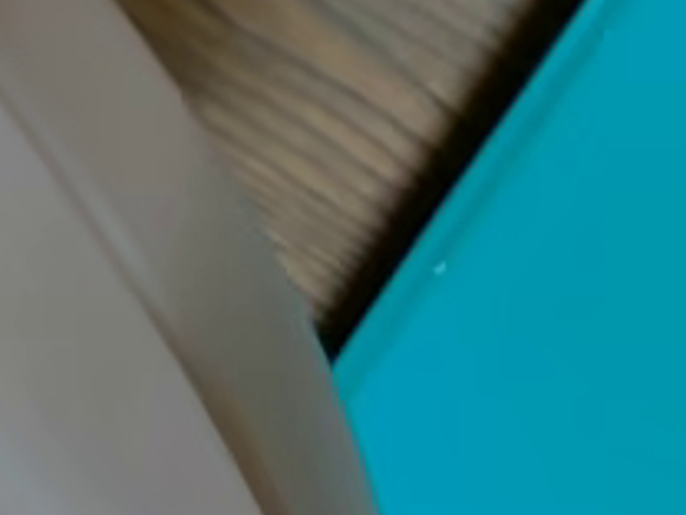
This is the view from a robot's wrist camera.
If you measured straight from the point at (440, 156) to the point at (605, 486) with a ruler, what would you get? 0.110m
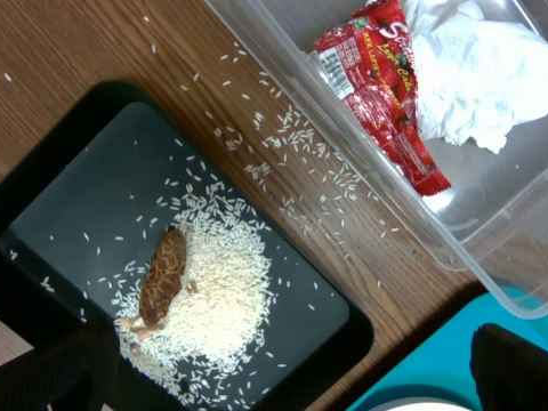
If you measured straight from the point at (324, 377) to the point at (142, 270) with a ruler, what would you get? 0.171m
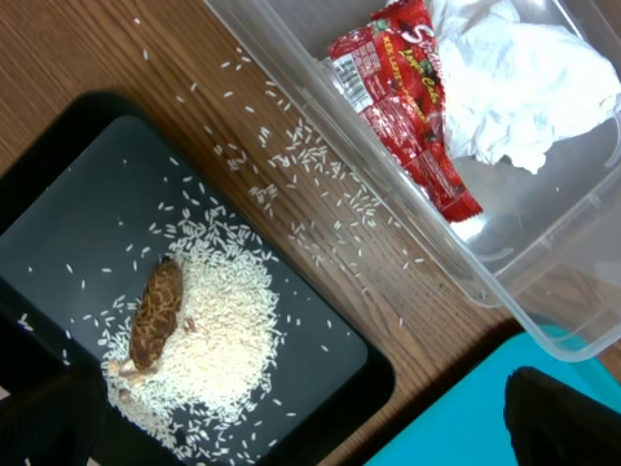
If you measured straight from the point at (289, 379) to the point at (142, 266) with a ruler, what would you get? 0.135m
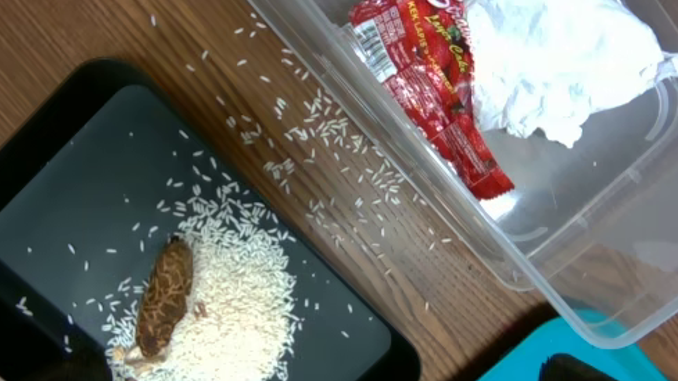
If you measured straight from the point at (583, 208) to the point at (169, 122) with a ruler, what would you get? 0.282m
